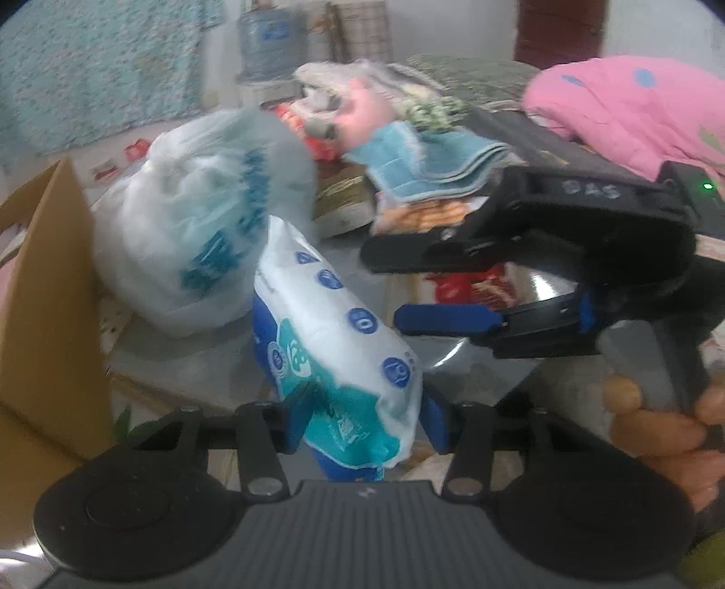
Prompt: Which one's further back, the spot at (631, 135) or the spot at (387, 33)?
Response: The spot at (387, 33), I'd say.

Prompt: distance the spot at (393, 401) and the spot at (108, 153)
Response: It comes to 192.2 centimetres.

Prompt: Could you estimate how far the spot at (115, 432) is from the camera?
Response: That's 17.5 centimetres.

